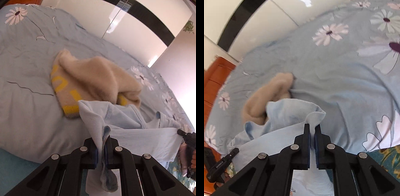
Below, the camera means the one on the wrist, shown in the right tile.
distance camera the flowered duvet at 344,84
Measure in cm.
20.0

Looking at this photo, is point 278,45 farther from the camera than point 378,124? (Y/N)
Y

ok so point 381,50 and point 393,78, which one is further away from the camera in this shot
point 381,50

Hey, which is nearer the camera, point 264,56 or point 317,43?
point 317,43

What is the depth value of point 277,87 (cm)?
32.6

